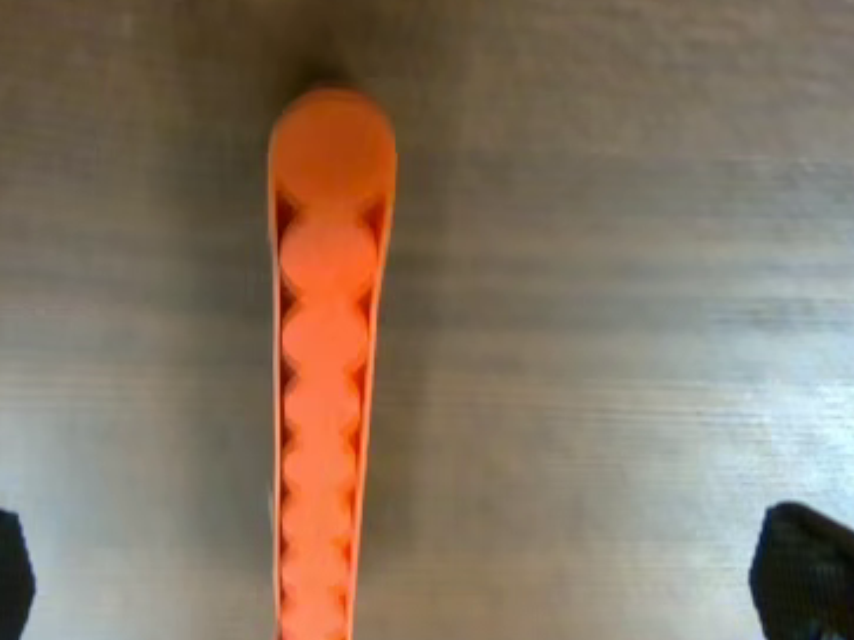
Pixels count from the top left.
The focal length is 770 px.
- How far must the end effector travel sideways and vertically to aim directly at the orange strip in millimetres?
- 8 millimeters to the left, then 43 millimeters up
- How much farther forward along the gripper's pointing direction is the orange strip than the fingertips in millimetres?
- 34 millimeters
